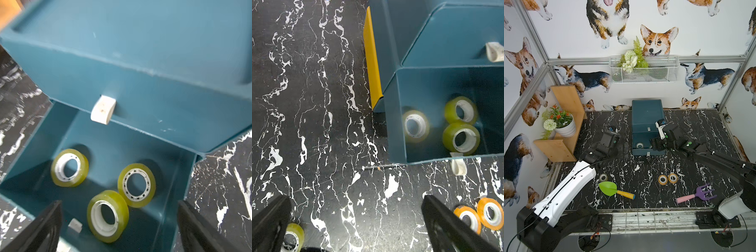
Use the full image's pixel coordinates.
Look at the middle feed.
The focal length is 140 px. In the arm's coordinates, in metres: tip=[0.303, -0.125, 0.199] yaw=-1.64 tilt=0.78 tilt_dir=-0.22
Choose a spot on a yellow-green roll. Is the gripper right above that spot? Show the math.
Yellow-green roll: pixel (299, 233)
Where the gripper would land: (343, 180)
Offset right in the picture ~ -0.072 m
Offset up in the picture ~ -0.076 m
Picture right, in the arm's axes = (cos(yaw), sin(yaw)) = (cos(-1.64), sin(-1.64)) = (-0.069, -0.998)
Picture up, in the arm's axes = (-sin(yaw), cos(yaw)) = (0.998, -0.069)
Move = offset right * picture right + offset up * picture up = -0.072 * (-0.069, -0.998) + (-0.076) * (0.998, -0.069) = (-0.071, 0.077) m
Target = tip + move = (0.303, -0.125) + (-0.071, 0.077) = (0.232, -0.048) m
Length of the move = sqrt((-0.071)**2 + 0.077**2) = 0.105 m
Lined up (within 0.02 m)? 0.105 >= 0.02, so no
